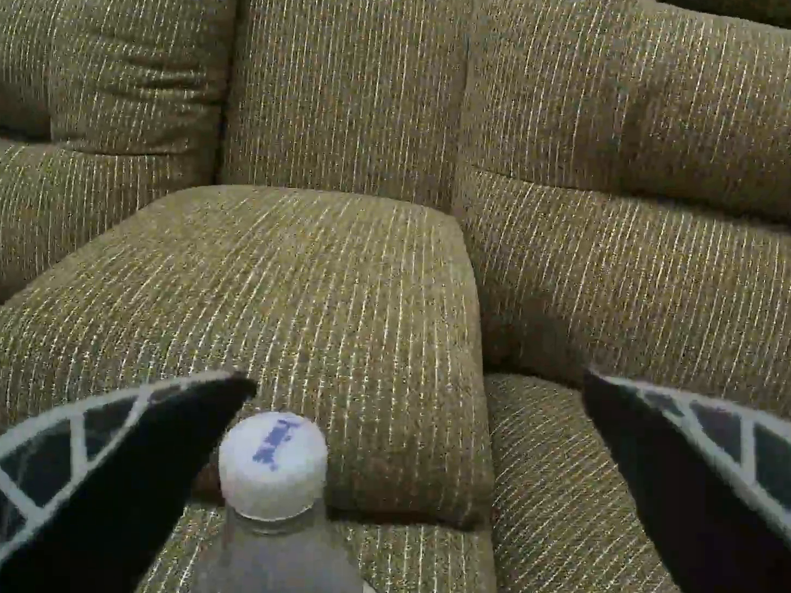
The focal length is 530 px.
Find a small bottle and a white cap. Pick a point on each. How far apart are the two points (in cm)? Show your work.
Small bottle: pixel (275, 584), depth ≈ 16.7 cm
White cap: pixel (270, 453), depth ≈ 16.2 cm
Offset in the image plane ≈ 5.0 cm
Depth offset = 16.7 - 16.2 = 0.5 cm
Total distance = √(offset in the image plane² + depth offset²) = √(5.0² + 0.5²) = 5.0 cm
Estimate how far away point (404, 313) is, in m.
0.328
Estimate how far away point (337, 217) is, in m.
0.469
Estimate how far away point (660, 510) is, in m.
0.082
